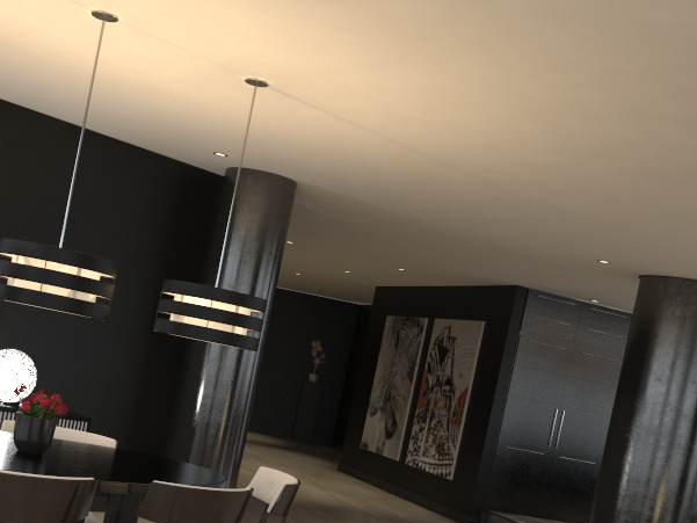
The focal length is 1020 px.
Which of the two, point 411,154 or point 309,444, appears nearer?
point 411,154

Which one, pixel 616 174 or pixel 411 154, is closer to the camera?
pixel 616 174

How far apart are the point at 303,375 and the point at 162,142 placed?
12153mm

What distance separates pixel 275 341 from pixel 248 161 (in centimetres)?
1187

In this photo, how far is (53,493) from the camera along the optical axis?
12.0ft

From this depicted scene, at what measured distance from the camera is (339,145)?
20.8 ft

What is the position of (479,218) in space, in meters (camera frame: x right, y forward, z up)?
(0.97, 7.90, 0.31)

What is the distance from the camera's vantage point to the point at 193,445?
741cm

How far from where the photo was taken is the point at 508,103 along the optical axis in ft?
15.9

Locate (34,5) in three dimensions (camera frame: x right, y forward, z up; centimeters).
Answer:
(-141, 466, 114)

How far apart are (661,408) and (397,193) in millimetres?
3100

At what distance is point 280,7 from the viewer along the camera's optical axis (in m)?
4.12

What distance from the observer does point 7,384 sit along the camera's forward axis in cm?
633

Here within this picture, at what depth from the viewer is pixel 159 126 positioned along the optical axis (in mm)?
6771

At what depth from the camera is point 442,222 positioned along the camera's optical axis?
838cm

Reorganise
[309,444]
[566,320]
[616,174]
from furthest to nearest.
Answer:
[309,444] → [566,320] → [616,174]

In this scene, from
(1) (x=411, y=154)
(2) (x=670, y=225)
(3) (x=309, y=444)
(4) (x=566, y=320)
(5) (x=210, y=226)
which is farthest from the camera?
(3) (x=309, y=444)

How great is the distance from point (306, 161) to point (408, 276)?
6.03 meters

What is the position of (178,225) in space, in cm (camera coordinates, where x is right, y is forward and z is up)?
(-131, 787, 28)

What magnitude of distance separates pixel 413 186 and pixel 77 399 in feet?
9.35

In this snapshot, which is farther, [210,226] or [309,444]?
[309,444]

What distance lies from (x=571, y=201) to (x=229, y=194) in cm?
249

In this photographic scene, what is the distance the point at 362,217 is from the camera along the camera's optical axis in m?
8.91
